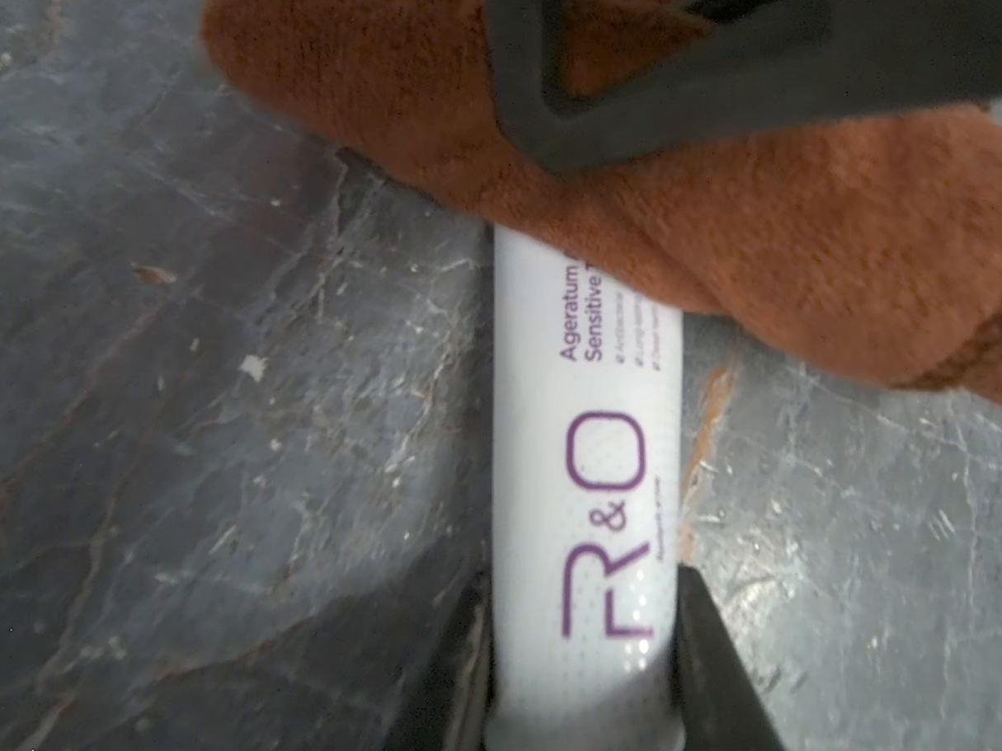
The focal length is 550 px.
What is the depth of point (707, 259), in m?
0.090
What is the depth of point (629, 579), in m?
0.077
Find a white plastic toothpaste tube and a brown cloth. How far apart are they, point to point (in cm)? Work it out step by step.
White plastic toothpaste tube: pixel (582, 725), depth ≈ 7.1 cm
Brown cloth: pixel (879, 241), depth ≈ 8.1 cm
Offset across the image ≈ 7.4 cm
Depth offset = 8.1 - 7.1 = 1.0 cm
Straight-line distance = sqrt(offset across the image^2 + depth offset^2) = sqrt(7.4^2 + 1.0^2) = 7.5 cm
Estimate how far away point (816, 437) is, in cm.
12.2
